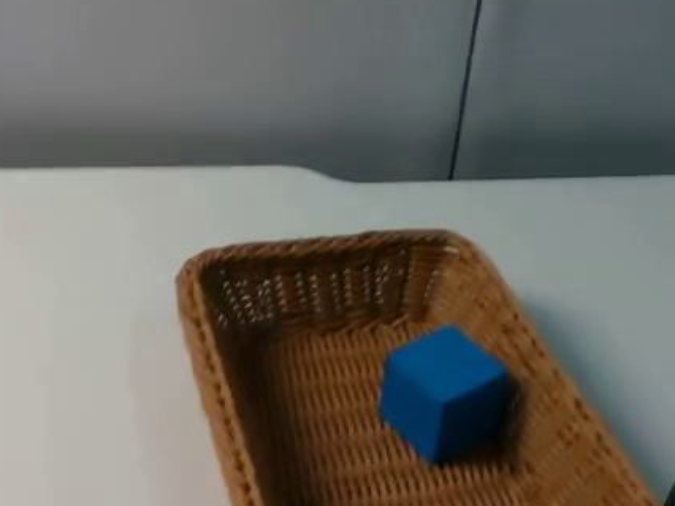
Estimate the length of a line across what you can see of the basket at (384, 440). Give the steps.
Physical size ~ 19.5 cm
Edges: (227, 484), (576, 388)
Size in pixels = sqrt((576 - 227)**2 + (484 - 388)**2) = 362 px
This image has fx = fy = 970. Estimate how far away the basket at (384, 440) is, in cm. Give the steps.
Depth = focal length * physical size / size in pixels = 970 * 19.5 / 362 = 52.3 cm
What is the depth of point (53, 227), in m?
0.707
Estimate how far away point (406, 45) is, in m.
0.802
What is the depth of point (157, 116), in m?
0.800
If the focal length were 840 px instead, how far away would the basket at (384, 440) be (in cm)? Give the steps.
Depth = focal length * physical size / size in pixels = 840 * 19.5 / 362 = 45.2 cm
